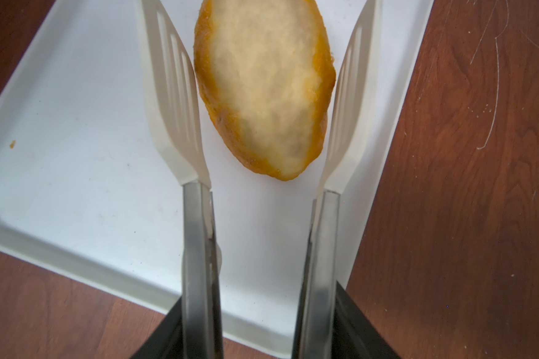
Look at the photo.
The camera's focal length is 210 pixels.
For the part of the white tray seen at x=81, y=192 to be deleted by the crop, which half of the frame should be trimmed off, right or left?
Left.

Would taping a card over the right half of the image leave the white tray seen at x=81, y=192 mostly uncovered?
Yes.

